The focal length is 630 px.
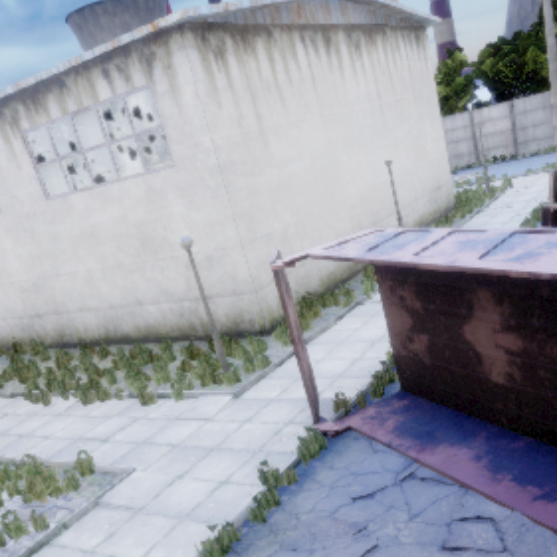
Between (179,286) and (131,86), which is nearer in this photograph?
(131,86)

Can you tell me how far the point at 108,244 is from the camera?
20.0 meters

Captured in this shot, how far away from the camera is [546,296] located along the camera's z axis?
764 cm

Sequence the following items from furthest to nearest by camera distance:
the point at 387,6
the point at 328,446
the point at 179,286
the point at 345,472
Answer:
the point at 387,6 → the point at 179,286 → the point at 328,446 → the point at 345,472

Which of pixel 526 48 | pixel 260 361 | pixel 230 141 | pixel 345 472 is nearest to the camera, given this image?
pixel 345 472

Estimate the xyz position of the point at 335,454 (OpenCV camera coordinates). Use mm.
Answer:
(941, 2875, 9945)

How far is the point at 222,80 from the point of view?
17312mm

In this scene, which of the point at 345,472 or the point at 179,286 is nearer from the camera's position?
the point at 345,472

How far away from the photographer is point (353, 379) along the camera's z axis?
1289 cm

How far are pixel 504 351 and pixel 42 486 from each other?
26.6ft

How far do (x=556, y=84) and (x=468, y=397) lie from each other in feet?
63.9

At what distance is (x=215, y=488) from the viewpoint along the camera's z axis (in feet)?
32.6

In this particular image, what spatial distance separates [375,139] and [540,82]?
2715 cm

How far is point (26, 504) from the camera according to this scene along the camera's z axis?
10.8 m

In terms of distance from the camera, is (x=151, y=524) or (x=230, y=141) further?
(x=230, y=141)

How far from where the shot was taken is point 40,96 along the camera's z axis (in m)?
19.5

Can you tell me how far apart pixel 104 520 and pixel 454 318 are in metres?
6.37

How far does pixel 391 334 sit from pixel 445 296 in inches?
74.7

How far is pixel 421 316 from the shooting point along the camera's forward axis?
1014 centimetres

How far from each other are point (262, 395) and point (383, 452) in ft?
14.2

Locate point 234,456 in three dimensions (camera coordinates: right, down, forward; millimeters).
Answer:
(-751, 3152, 10875)

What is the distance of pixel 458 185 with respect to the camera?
122 feet

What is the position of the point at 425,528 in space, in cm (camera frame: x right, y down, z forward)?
(184, 312, 747)
